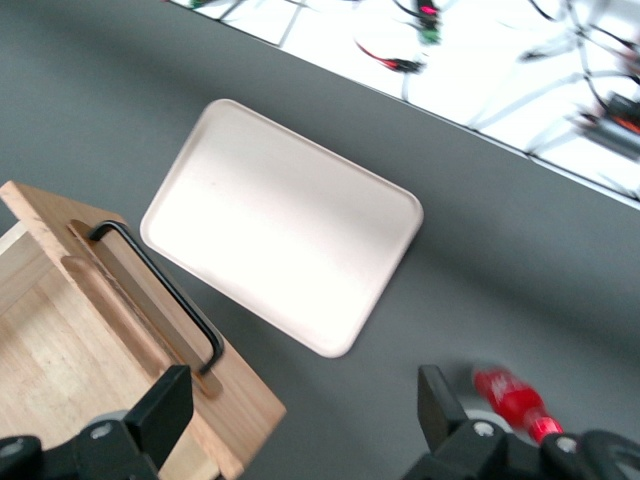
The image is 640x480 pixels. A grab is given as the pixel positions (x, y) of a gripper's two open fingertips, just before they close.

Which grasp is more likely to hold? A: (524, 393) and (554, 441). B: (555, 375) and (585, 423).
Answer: A

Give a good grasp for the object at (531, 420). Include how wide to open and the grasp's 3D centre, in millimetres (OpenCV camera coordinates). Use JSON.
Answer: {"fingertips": [[518, 439], [555, 407]], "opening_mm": 51, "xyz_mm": [225, 194, 405]}

